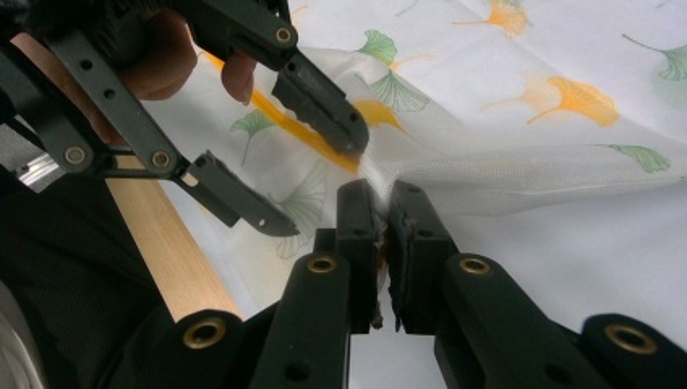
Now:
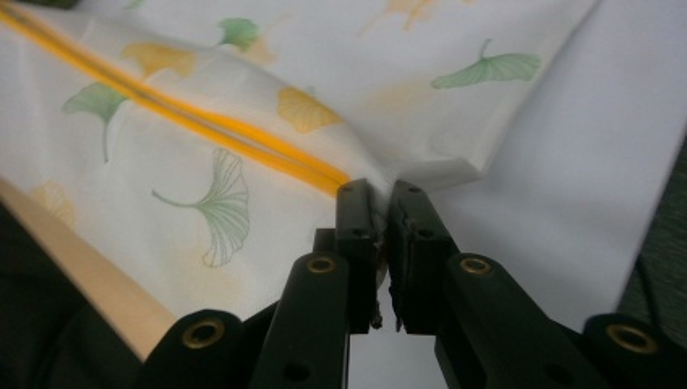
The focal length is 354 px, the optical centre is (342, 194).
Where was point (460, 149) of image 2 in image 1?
hidden
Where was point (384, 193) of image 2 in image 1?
moved
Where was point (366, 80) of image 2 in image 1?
[548, 217]
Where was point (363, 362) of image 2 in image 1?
out of view
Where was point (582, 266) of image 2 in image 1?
out of view
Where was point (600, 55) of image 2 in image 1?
out of view
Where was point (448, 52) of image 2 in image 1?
[649, 219]
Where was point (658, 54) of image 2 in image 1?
out of view
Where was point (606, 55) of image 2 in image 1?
out of view
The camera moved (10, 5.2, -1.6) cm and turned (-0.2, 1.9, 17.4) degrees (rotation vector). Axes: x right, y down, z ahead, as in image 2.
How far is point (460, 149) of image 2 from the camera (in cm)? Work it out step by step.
Same point in image 1: hidden, so can't triangulate
Depth: about 19.0 cm
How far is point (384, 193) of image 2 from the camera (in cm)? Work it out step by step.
Same point in image 1: it moved, so can't triangulate
Depth: about 11.1 cm
